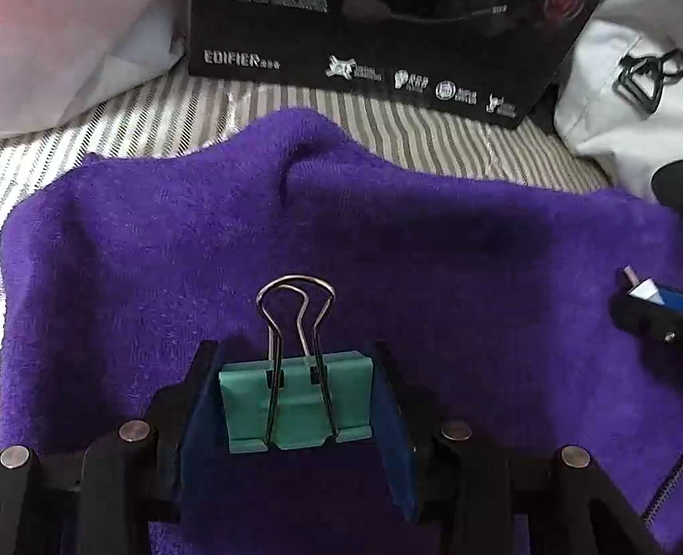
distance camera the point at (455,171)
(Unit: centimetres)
20.9 cm
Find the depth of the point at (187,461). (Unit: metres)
0.072 m
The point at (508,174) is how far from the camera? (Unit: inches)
8.8 in
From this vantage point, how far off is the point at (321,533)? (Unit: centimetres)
10.9 cm
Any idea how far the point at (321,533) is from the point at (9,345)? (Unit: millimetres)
105 mm
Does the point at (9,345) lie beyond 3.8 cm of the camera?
Yes
